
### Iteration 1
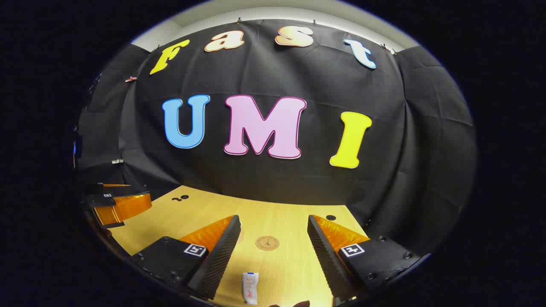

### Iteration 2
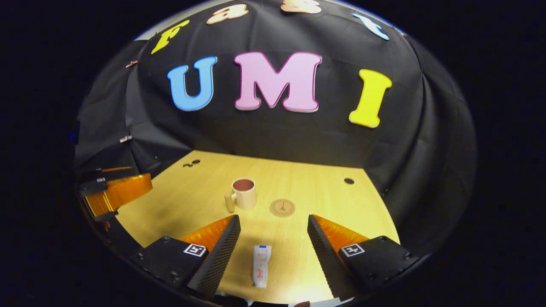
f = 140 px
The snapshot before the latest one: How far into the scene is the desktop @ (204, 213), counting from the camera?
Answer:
Around 55.8 cm
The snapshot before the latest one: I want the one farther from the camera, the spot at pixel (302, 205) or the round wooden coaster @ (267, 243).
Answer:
The spot at pixel (302, 205)
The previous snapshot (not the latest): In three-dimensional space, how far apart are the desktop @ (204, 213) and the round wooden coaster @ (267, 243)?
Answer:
Around 34.8 cm
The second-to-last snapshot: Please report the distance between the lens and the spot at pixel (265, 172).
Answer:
Around 65.6 cm
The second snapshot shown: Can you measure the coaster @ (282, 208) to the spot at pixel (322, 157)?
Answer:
Around 37.8 cm
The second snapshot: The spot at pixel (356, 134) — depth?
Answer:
Around 54.7 cm
